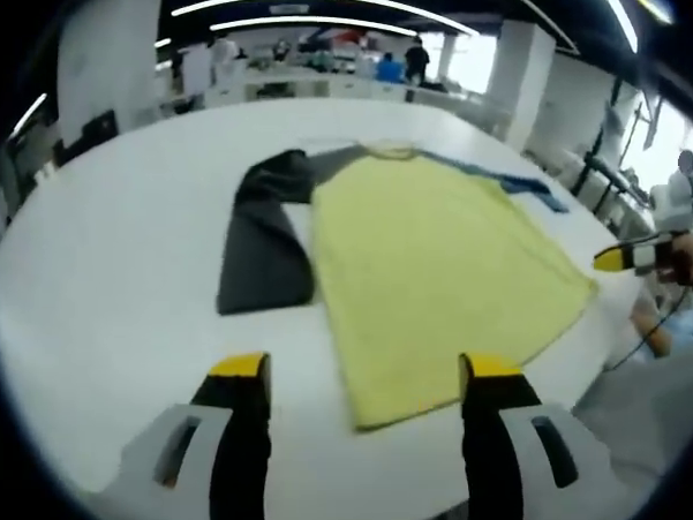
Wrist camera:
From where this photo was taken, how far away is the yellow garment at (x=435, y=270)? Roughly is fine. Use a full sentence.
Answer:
The camera is separated from the yellow garment at (x=435, y=270) by 23 cm.
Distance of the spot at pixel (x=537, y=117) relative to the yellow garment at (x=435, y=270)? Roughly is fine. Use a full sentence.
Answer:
The direct distance between the yellow garment at (x=435, y=270) and the spot at pixel (x=537, y=117) works out to 526 cm.
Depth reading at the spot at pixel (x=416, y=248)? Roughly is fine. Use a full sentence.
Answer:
From the viewpoint of this photo, the spot at pixel (x=416, y=248) is 25 cm away.
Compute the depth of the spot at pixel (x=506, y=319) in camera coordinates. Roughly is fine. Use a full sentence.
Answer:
Relative to the camera, the spot at pixel (x=506, y=319) sits at a depth of 19 cm.
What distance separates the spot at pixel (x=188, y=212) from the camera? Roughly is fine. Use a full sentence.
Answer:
The camera is separated from the spot at pixel (x=188, y=212) by 27 cm.
